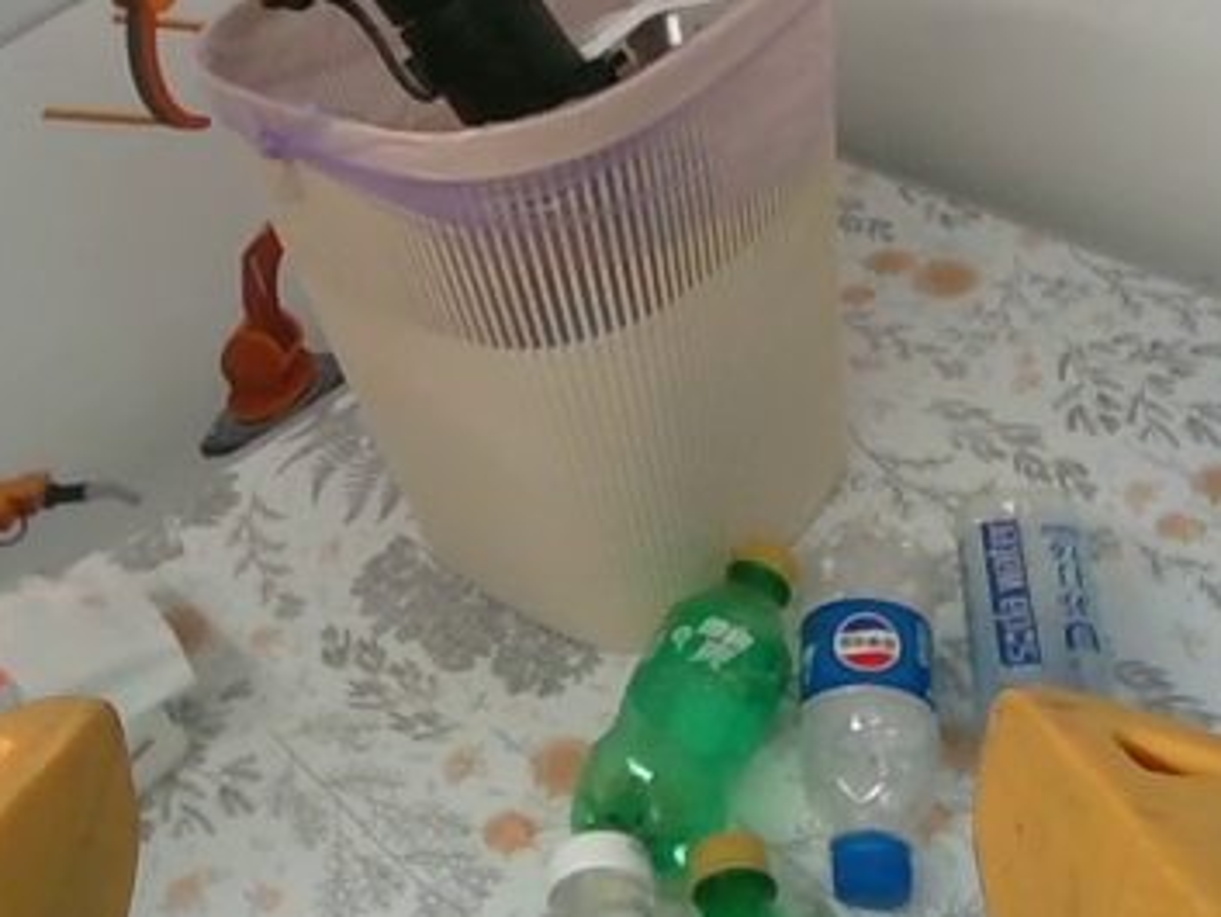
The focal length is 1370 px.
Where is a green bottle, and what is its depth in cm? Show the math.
Pixel: (700, 704)
Opposite edges: (636, 666), (770, 730)
Span in pixels = sqrt((770 - 636)**2 + (730 - 666)**2) = 148 px
Actual span ~ 6.1 cm
Distance = focal length * actual span / span in pixels = 1370 * 6.1 / 148 = 56.5 cm
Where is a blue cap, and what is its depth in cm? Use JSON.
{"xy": [869, 859], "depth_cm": 51.0}
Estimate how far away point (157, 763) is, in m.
0.644
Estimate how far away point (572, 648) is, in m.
0.664
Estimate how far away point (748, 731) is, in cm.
56.2
